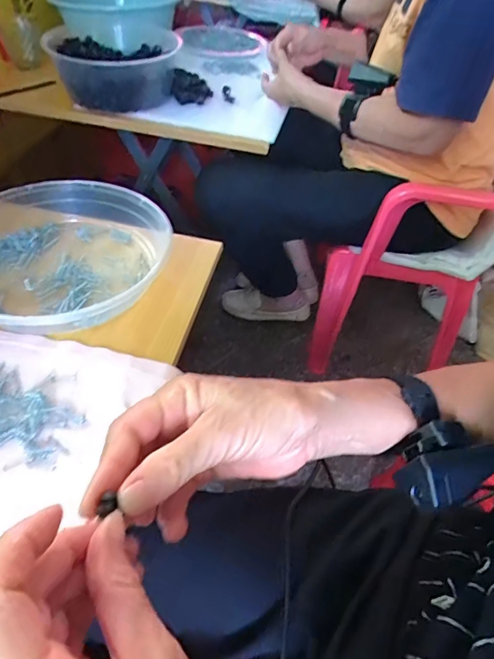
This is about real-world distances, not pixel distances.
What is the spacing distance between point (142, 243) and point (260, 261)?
0.637 m

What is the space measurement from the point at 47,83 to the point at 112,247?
61.2cm

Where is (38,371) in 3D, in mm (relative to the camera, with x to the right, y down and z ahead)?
(-165, 33, 338)

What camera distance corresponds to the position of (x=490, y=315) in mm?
1056

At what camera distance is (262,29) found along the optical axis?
1.342 meters

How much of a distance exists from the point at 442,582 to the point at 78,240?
435 mm

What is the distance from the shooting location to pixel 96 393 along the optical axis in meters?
0.329

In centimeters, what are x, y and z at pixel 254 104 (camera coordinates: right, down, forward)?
(1.3, -42.6, 81.4)

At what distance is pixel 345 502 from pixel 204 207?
0.769 meters

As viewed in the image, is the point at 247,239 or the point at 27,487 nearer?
the point at 27,487

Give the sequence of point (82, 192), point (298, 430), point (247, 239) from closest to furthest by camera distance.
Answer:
1. point (298, 430)
2. point (82, 192)
3. point (247, 239)

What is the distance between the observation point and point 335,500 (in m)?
0.380

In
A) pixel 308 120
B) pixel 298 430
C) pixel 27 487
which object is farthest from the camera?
pixel 308 120

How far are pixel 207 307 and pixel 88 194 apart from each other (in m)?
0.674

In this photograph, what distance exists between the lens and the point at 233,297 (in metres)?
1.135

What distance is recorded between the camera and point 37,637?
125mm

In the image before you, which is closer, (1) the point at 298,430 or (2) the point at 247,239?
(1) the point at 298,430

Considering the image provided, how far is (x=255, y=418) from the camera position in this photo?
23.0cm

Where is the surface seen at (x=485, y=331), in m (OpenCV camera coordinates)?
(0.600, 0.004, 1.077)

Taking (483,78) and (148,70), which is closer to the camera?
(483,78)

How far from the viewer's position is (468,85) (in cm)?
60.8

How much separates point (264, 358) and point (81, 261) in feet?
2.268

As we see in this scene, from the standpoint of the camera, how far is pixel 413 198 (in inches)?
27.13
